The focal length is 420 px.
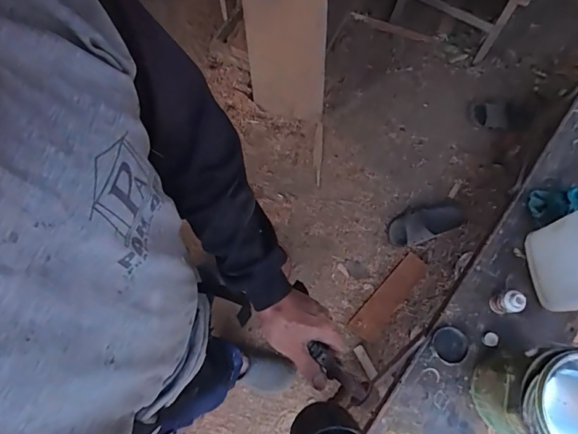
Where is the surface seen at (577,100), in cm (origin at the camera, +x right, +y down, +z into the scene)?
(75.3, -30.3, 110.7)

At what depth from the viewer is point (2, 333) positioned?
0.218m

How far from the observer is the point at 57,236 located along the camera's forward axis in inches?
9.41

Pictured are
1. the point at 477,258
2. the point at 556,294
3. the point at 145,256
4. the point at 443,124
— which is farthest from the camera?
the point at 443,124

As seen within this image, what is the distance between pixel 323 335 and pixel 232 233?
0.161 metres

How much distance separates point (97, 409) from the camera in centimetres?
32.8

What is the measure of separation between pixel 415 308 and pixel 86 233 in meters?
1.337

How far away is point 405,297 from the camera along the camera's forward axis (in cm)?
144.8

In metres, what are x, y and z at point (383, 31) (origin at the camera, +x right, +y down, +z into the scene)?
(0.421, -0.824, 1.886)

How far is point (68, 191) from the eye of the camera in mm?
238

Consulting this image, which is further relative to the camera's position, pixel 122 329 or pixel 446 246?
pixel 446 246

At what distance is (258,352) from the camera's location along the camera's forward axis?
1395 millimetres

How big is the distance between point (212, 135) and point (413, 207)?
1220mm

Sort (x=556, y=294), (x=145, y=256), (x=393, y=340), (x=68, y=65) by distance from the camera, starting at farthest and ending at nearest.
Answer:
(x=393, y=340) → (x=556, y=294) → (x=145, y=256) → (x=68, y=65)

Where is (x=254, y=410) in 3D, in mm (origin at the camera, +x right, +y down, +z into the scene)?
(-109, 618, 1356)

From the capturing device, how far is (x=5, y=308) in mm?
217

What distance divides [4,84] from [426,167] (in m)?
1.536

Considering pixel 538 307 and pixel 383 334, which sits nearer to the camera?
pixel 538 307

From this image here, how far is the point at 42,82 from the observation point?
226mm

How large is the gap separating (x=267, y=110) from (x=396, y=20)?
2.456 feet

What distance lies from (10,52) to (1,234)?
0.297ft

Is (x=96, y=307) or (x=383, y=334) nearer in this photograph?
(x=96, y=307)

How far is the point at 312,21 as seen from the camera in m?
1.477
